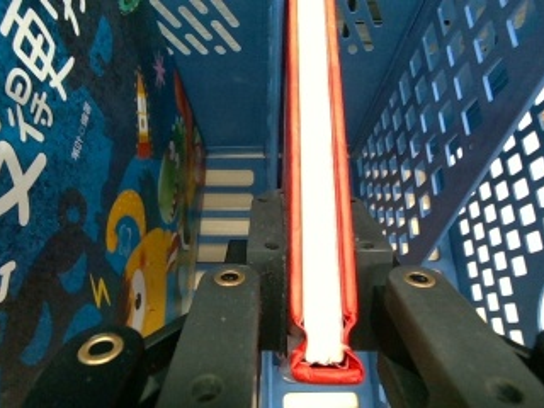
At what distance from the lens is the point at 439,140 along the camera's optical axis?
6.98 inches

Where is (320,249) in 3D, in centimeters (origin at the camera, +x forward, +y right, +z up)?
(7.8, 1.0, -1.0)

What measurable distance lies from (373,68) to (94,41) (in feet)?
0.564

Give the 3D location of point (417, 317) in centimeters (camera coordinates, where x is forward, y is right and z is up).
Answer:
(6.3, 2.5, -1.9)

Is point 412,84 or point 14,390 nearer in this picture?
point 14,390

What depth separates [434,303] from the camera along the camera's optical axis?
6.7 cm

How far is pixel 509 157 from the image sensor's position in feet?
0.821

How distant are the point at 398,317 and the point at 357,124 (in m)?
0.256

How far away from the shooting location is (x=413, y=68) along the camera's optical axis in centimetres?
20.8

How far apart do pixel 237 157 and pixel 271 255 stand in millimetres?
281

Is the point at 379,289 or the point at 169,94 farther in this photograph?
the point at 169,94

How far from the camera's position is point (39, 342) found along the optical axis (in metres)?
0.111

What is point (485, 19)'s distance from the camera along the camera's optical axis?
14.0cm

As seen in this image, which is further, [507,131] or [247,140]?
[247,140]

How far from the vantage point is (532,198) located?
0.227 metres

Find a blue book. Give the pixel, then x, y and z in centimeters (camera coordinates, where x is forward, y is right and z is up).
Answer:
[22,186], at (10.2, -6.9, 0.5)

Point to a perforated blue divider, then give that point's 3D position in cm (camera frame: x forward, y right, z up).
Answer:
(475, 145), at (14.7, 8.1, 2.3)

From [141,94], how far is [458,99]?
148 mm

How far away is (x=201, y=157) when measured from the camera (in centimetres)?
32.3
